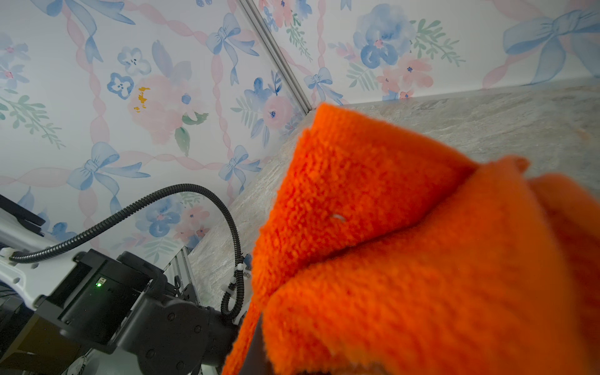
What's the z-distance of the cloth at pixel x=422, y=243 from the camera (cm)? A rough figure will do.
6 cm

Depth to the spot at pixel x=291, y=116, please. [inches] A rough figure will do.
36 in

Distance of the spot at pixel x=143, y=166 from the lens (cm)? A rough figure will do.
66 cm

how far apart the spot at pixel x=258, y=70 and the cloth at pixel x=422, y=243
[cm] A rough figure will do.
87 cm

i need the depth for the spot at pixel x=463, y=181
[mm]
65 mm

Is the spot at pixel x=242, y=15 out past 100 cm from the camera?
no

